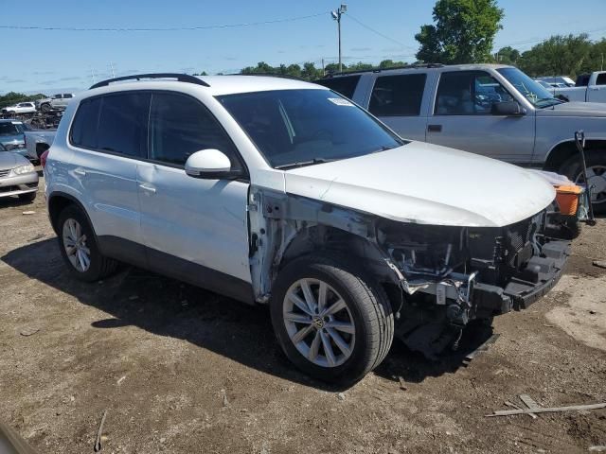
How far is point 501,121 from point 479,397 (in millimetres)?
4736

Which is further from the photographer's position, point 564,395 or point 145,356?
point 145,356

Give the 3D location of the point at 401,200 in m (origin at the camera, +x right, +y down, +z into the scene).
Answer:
(0.55, -0.15, 2.92)

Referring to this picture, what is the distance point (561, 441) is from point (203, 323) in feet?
8.73

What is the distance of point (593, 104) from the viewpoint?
685 cm

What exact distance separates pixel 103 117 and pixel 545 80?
103 ft

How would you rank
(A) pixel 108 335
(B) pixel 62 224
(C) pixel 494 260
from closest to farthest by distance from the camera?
(C) pixel 494 260 → (A) pixel 108 335 → (B) pixel 62 224

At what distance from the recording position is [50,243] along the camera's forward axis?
6.96 metres

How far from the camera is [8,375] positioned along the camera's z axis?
3.66 metres

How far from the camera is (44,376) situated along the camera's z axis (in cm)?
361

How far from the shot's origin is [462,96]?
7125 millimetres

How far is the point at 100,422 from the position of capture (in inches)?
120

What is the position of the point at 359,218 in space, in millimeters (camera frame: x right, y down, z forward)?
(323, -52, 2980)

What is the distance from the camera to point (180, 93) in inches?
155

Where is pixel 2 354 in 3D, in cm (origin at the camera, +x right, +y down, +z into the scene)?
(-231, 98, 398)

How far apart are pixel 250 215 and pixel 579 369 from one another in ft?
7.62

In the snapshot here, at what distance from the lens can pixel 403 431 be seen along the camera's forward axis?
280 centimetres

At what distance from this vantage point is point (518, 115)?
22.0 feet

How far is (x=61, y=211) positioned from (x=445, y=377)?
412cm

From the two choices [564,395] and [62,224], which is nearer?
[564,395]

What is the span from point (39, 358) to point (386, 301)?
2.65m

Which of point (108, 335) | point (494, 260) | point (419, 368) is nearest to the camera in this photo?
point (494, 260)

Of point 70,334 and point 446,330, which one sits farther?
point 70,334
